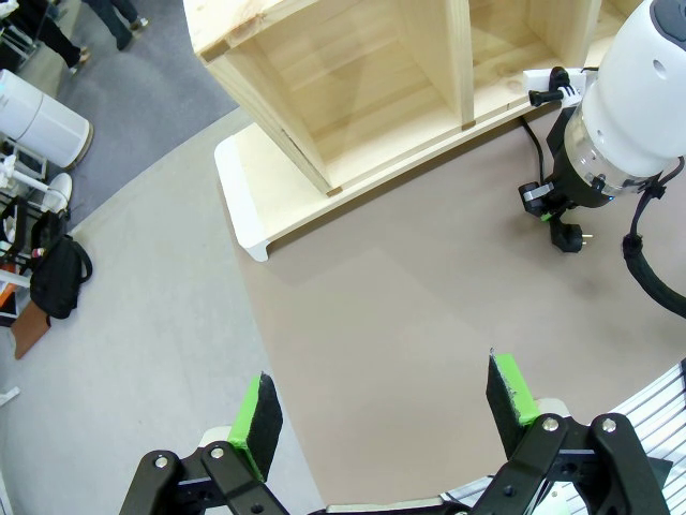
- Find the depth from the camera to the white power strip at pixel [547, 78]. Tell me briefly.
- About 323mm.
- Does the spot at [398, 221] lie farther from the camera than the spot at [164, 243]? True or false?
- False.
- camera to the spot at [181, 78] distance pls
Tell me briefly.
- 1900mm or so.
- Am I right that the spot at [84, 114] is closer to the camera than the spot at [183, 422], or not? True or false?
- False.
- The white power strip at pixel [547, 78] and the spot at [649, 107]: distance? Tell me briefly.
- Roughly 193mm.
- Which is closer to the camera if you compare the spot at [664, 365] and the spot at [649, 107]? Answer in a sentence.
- That would be the spot at [649, 107].
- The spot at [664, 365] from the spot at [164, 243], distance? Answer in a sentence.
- That's roughly 1766mm.
